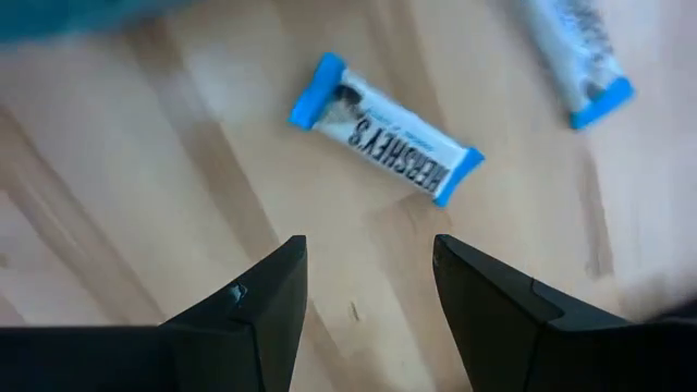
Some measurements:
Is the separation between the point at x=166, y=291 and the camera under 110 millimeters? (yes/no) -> No.
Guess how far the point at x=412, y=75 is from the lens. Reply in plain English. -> That's 168 millimeters.
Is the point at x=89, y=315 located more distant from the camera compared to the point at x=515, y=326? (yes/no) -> Yes.
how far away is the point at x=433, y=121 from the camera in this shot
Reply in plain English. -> Around 176 millimeters.
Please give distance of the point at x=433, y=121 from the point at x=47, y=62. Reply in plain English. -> Looks like 171 millimeters.
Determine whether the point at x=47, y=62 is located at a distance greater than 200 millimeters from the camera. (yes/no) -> No.
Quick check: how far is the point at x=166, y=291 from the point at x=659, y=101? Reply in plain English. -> Looks like 279 millimeters.
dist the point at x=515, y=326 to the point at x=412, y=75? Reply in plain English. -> They're about 130 millimeters apart.
